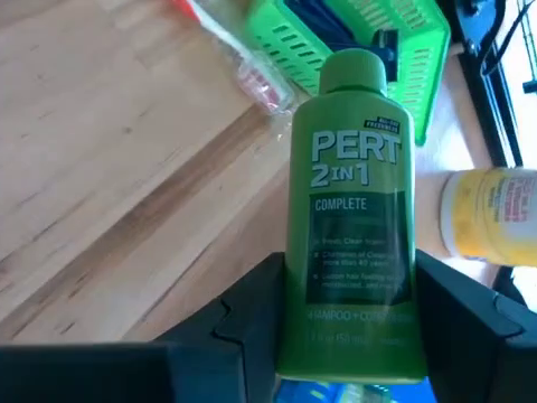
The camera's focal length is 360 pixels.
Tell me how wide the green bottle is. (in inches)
1.3
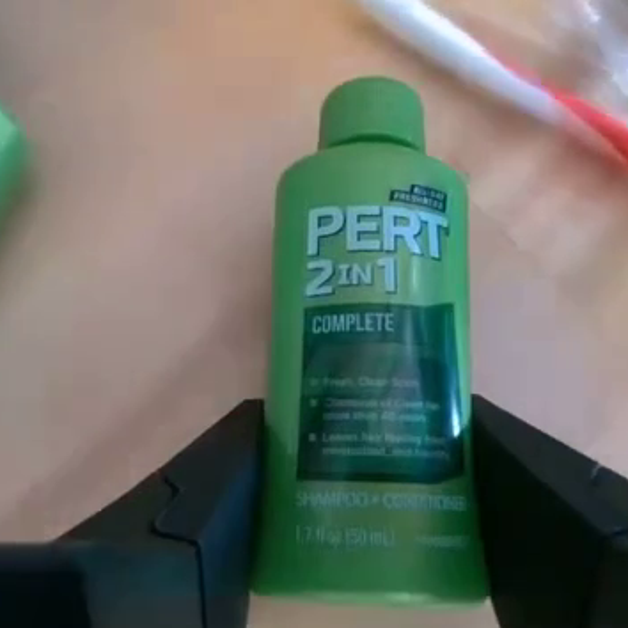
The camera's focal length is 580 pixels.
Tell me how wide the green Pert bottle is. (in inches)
1.3
